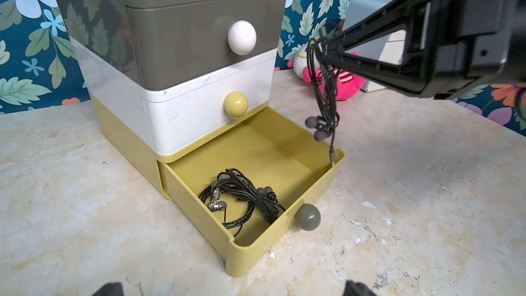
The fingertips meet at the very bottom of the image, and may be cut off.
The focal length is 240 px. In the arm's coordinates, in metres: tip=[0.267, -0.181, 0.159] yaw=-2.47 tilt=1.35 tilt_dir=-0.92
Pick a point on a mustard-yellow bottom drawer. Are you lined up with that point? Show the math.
Mustard-yellow bottom drawer: pixel (278, 154)
Going straight down, the gripper lands: below the picture
Gap right in the picture ≈ 0.075 m
Gap up in the picture ≈ 0.256 m
Picture right, in the arm's axes = (cos(yaw), sin(yaw)) = (cos(-2.47), sin(-2.47)) = (-0.783, -0.622)
Picture up, in the arm's axes = (-sin(yaw), cos(yaw)) = (0.622, -0.783)
Move = gap right × picture right + gap up × picture up = 0.075 × (-0.783, -0.622) + 0.256 × (0.622, -0.783) = (0.101, -0.247) m
New position = tip + move = (0.267, -0.181) + (0.101, -0.247) = (0.368, -0.428) m
Distance to move = √(0.101² + (-0.247)²) = 0.267 m
Lined up (within 0.02 m)? 0.267 ≥ 0.02, so no
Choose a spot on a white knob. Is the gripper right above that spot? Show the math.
White knob: pixel (242, 31)
Going straight down, the gripper lands: below the picture
Gap right in the picture ≈ 0.002 m
Gap up in the picture ≈ 0.204 m
Picture right, in the arm's axes = (cos(yaw), sin(yaw)) = (cos(-2.47), sin(-2.47)) = (-0.783, -0.622)
Picture up, in the arm's axes = (-sin(yaw), cos(yaw)) = (0.622, -0.783)
Move = gap right × picture right + gap up × picture up = 0.002 × (-0.783, -0.622) + 0.204 × (0.622, -0.783) = (0.125, -0.161) m
New position = tip + move = (0.267, -0.181) + (0.125, -0.161) = (0.392, -0.342) m
Distance to move = √(0.125² + (-0.161)²) = 0.204 m
Lined up (within 0.02 m)? 0.204 ≥ 0.02, so no
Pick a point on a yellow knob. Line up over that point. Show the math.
Yellow knob: pixel (235, 104)
Going straight down, the gripper lands: below the picture
Gap right in the picture ≈ 0.000 m
Gap up in the picture ≈ 0.208 m
Picture right, in the arm's axes = (cos(yaw), sin(yaw)) = (cos(-2.47), sin(-2.47)) = (-0.783, -0.622)
Picture up, in the arm's axes = (-sin(yaw), cos(yaw)) = (0.622, -0.783)
Move = gap right × picture right + gap up × picture up = 0.000 × (-0.783, -0.622) + 0.208 × (0.622, -0.783) = (0.129, -0.163) m
New position = tip + move = (0.267, -0.181) + (0.129, -0.163) = (0.396, -0.344) m
Distance to move = √(0.129² + (-0.163)²) = 0.208 m
Lined up before moving (within 0.02 m)? 0.208 ≥ 0.02, so no
